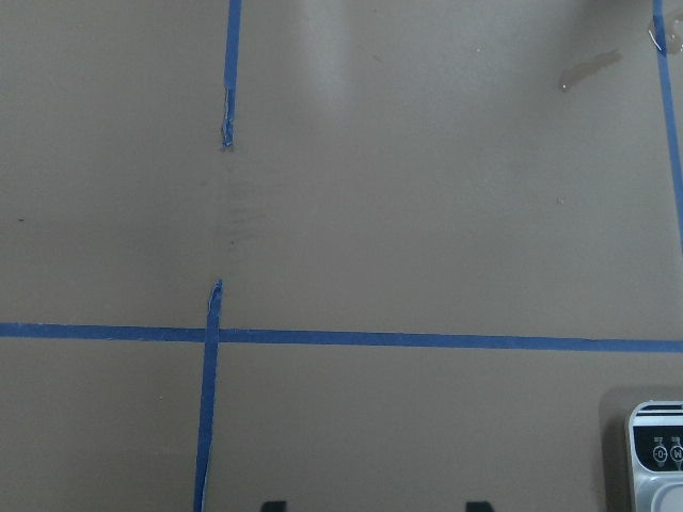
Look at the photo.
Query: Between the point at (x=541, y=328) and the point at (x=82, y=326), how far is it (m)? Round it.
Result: They're about 0.35 metres apart.
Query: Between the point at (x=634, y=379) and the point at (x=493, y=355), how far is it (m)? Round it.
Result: They're about 0.12 metres apart.
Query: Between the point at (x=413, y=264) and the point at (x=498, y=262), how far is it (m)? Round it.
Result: They're about 0.07 metres apart.
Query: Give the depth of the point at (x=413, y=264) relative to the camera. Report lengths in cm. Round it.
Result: 40 centimetres or so.
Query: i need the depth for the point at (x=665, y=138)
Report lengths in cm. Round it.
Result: Looks like 45 centimetres.
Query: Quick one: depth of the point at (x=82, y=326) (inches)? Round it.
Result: Around 14 inches.
